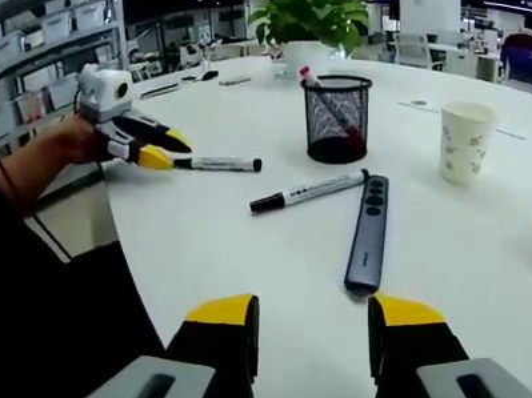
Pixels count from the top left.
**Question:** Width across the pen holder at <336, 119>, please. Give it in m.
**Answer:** 0.076m

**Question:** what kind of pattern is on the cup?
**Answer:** a small floral or leafy print

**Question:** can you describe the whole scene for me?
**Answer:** a gripper with yellow-tipped fingers looks out over a white table holding some markers, a black mesh holder, a dark handheld remote and a cup. on the left, someone's hand is holding another yellow-tipped gripper near a marker. shelves with bins, chairs and a leafy green plant are further back.

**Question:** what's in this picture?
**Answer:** a white table in an office-like room with markers, a mesh pen holder, a slim dark remote, a cup and a plant, plus grippers with yellow tips.

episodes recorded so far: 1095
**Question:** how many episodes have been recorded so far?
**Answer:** 1095 episodes

